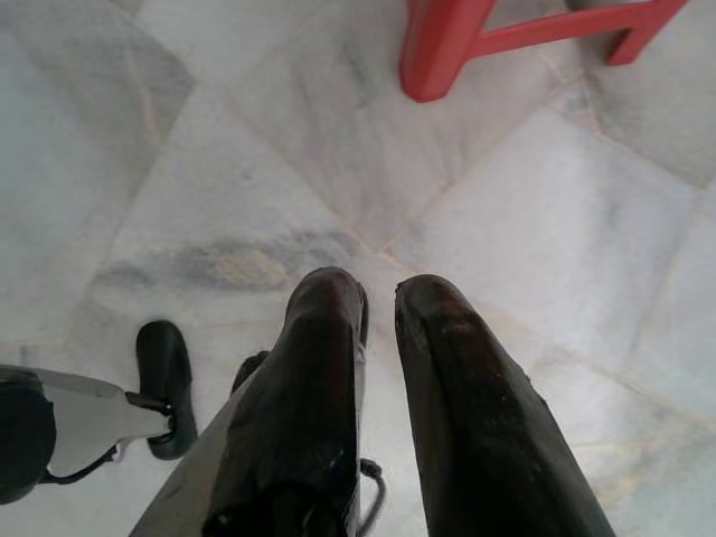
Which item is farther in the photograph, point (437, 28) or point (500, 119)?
point (500, 119)

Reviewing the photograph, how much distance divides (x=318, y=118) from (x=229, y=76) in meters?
0.142

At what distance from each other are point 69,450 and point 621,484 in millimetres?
702

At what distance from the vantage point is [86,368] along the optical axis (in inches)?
26.24

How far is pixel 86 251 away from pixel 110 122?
0.191 meters

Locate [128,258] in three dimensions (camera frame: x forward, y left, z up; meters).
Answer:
(0.660, 0.328, 0.006)

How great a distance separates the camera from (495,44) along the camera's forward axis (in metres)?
0.522

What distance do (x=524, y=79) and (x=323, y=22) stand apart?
298mm

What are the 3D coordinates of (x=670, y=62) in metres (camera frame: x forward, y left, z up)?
(0.636, -0.451, 0.284)

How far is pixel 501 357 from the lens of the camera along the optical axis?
72 mm

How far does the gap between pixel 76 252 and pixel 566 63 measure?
75.8cm

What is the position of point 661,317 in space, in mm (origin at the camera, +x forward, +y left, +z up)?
(642, -442, -78)

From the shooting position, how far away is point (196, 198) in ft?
2.151

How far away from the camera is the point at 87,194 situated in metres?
0.661

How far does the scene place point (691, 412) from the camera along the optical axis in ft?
2.111

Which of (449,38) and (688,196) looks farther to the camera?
(688,196)

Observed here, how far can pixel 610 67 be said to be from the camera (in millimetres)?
639

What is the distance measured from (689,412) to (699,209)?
29.0cm

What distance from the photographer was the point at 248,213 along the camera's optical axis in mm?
654

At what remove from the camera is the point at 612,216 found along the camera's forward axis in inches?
25.26

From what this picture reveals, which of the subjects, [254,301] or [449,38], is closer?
[449,38]
